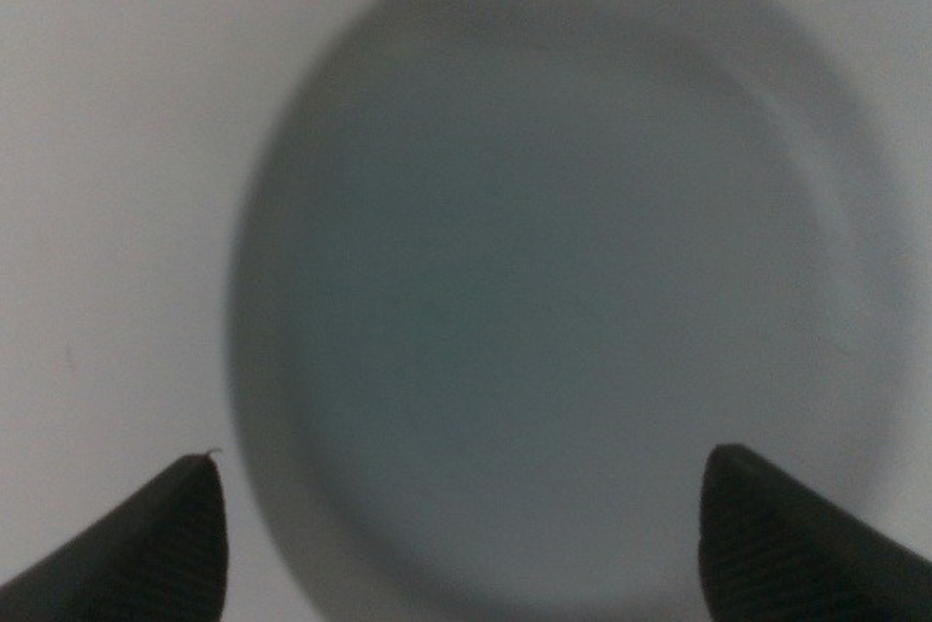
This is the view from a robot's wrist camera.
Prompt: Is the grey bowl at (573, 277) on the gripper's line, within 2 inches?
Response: yes

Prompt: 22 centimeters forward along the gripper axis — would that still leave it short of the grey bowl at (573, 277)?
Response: no

